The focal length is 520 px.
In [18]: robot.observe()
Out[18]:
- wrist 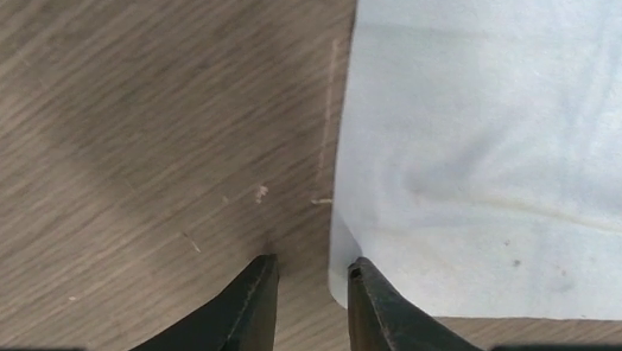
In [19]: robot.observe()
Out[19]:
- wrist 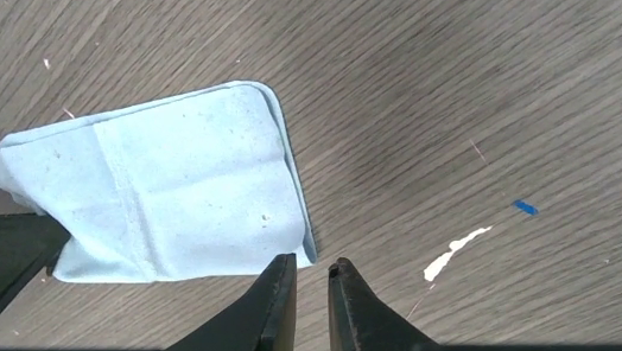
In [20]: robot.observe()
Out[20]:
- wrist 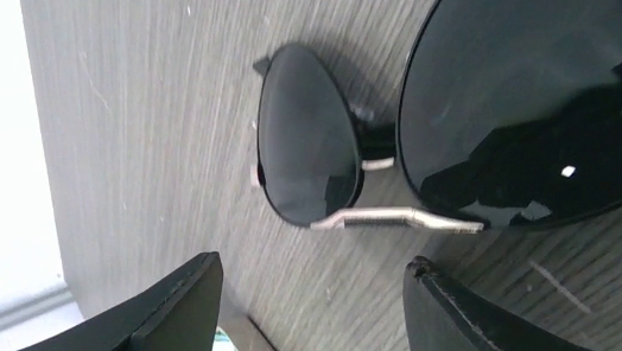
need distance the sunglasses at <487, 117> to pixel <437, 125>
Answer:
Straight line: 1.2 centimetres.
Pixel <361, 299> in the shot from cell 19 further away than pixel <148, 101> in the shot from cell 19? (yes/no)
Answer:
No.
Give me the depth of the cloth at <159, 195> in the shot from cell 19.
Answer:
The cloth at <159, 195> in the shot from cell 19 sits about 19.7 centimetres away.
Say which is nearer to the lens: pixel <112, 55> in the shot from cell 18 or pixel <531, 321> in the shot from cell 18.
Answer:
pixel <112, 55> in the shot from cell 18
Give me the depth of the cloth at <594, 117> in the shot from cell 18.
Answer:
13.4 centimetres from the camera.
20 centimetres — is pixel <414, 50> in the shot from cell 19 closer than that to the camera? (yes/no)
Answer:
Yes.
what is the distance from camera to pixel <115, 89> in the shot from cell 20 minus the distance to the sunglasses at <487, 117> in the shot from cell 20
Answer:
It's 22.7 centimetres farther away.
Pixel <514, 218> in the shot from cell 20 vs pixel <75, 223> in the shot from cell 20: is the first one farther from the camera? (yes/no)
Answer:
No.
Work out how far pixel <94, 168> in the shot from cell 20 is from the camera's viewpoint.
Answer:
I'd say 42.6 centimetres.
